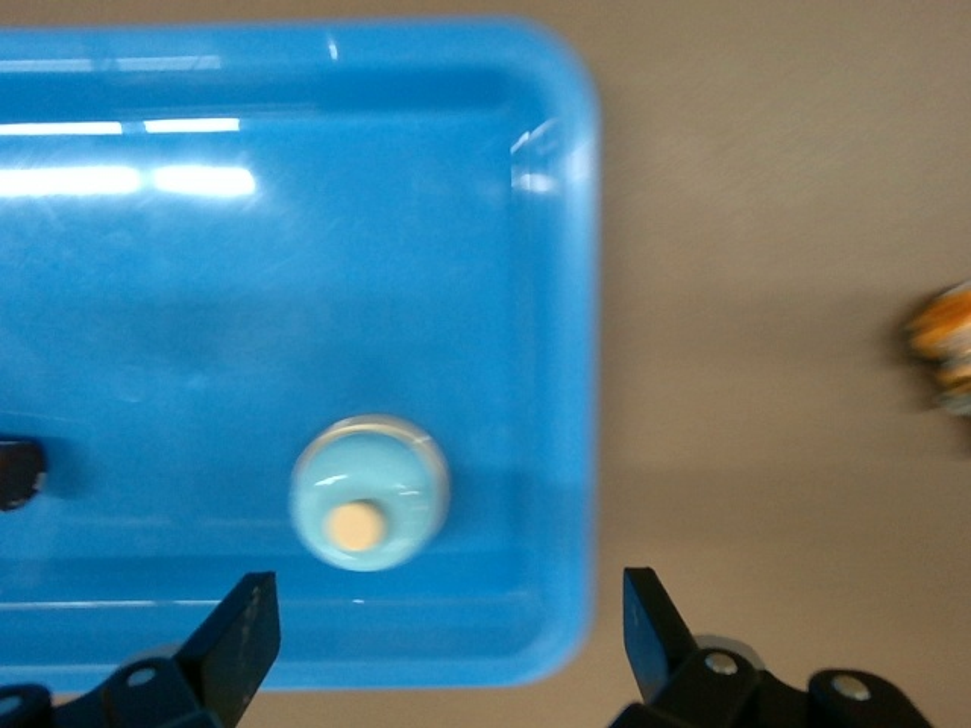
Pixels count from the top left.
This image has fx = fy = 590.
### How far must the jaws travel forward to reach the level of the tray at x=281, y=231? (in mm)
91 millimeters

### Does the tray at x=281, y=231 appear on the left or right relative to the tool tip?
left

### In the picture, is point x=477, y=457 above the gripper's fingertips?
yes

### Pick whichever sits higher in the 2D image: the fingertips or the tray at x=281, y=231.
the tray at x=281, y=231

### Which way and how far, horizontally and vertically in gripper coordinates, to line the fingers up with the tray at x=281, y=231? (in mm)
left by 74 millimeters, up by 106 millimeters

